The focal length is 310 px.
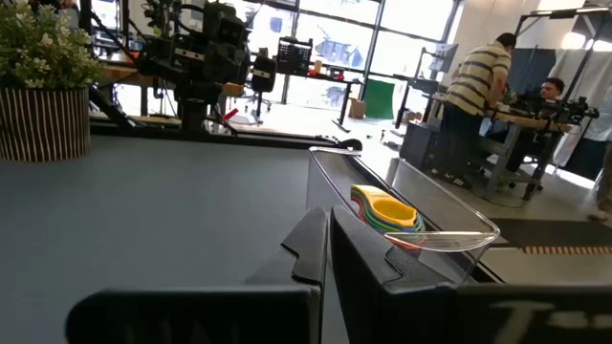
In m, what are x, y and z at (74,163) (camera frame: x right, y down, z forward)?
(-0.372, -0.013, 0.502)

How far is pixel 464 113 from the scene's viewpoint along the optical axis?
109.34 inches

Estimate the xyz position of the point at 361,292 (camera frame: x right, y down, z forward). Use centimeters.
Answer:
(1.4, 2.8, 7.3)

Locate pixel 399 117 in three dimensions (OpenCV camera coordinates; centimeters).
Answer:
(127.2, -73.3, 415.8)

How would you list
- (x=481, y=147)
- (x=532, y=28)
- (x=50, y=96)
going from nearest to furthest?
(x=50, y=96)
(x=481, y=147)
(x=532, y=28)

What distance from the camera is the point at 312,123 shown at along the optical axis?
3.650 metres

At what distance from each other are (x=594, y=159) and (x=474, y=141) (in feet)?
5.670

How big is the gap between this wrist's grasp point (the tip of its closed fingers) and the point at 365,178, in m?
0.400

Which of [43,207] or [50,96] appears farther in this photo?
[50,96]

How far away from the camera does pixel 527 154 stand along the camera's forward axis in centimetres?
293.3

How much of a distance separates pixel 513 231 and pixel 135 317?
282.9cm

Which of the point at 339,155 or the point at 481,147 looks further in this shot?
the point at 481,147

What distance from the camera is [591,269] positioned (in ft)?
6.574

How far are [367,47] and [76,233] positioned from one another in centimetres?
432.9

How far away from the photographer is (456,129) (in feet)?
9.469

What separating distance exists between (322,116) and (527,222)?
8.400ft

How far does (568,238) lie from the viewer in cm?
236.9

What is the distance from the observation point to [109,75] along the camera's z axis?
4.766 feet

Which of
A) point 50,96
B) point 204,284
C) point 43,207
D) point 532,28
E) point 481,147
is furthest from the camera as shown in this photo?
point 532,28

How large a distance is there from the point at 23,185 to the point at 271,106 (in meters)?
3.717

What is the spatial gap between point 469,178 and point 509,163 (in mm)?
389

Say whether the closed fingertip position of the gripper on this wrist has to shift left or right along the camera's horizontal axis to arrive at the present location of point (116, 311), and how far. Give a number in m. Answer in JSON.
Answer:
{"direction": "left", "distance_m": 0.031}

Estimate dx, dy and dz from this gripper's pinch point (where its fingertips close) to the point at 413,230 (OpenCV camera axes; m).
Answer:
(0.090, 0.035, 0.176)

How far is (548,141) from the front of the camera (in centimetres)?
285.4

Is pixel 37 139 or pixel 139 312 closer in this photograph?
pixel 139 312

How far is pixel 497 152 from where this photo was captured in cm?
283.2

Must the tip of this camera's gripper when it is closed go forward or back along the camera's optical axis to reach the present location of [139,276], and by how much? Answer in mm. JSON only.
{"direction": "forward", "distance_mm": 198}
